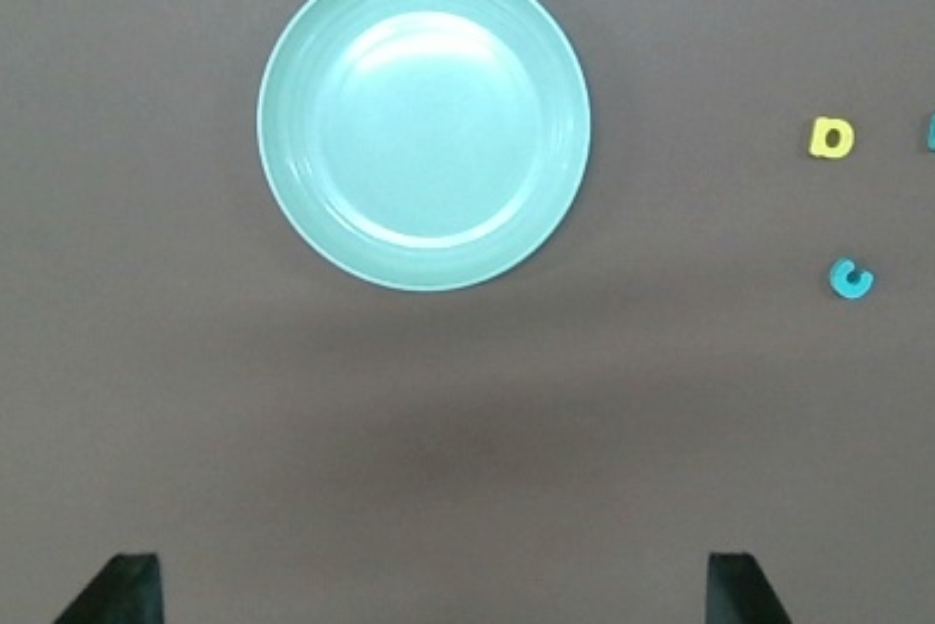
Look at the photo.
the green plate at (x=427, y=125) left-right relation to gripper: left
tool tip to the green plate at (x=427, y=125) along axis (inches): 16.2
